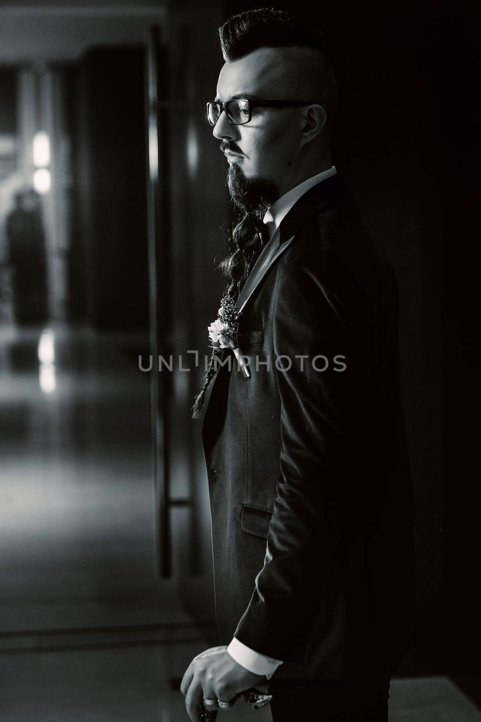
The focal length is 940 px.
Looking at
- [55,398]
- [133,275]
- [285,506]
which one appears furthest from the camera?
[133,275]

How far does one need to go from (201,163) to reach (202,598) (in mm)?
1576

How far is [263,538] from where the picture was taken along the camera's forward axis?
1236 millimetres

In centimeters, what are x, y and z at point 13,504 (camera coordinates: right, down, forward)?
(-129, 82, 533)

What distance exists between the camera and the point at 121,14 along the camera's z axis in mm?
9477

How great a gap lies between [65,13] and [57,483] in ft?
20.7

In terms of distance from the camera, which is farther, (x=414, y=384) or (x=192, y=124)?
(x=192, y=124)

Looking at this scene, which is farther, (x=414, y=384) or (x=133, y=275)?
(x=133, y=275)

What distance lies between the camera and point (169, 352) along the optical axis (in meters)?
4.35

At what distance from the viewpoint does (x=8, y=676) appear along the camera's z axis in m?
3.15

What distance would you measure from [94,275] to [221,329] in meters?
14.3

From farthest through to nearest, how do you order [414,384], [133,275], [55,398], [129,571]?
[133,275], [55,398], [129,571], [414,384]

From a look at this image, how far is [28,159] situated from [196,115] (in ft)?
56.8

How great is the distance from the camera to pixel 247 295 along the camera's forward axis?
4.17 feet

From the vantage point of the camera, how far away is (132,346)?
12945 millimetres

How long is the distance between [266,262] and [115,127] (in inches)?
572

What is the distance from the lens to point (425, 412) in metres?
2.83

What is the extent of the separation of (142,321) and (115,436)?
8263 mm

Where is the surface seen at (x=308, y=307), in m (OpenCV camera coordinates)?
(0.08, -0.07, 1.13)

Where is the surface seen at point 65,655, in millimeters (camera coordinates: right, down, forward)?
(-619, 1043, 3311)

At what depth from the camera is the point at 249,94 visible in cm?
124

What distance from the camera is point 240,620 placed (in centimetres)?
117

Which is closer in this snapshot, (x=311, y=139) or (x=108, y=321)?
(x=311, y=139)
